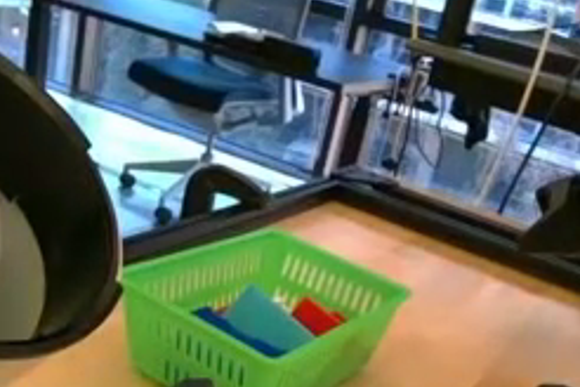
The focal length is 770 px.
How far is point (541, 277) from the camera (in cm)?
74.1
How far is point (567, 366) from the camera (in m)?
0.566
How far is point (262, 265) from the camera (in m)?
0.521
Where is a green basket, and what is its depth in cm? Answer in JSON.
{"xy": [185, 348], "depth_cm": 39.6}
